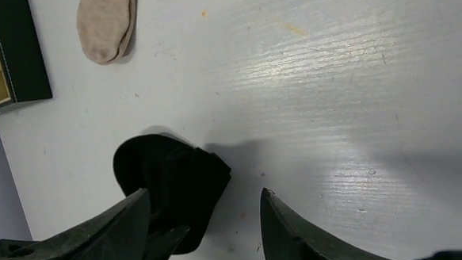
[request] What left-right shift would put the TCP in line with the beige sock at (x=107, y=9)?
[reply] Left by 9.1cm
[request] Report the distance the beige sock at (x=107, y=9) lies ahead of the fingertips along the gripper's heading.
[reply] 19.6cm
